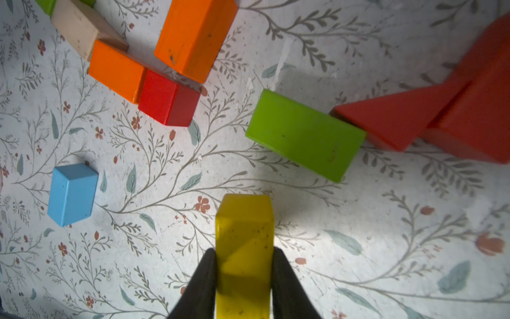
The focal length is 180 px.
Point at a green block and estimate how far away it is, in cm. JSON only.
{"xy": [317, 141], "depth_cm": 9.9}
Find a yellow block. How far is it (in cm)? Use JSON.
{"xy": [245, 219], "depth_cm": 8.0}
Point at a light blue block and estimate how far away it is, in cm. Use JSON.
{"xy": [75, 178], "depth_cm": 18.9}
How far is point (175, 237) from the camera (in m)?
0.179
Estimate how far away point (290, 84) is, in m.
0.129
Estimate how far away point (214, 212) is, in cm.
16.0
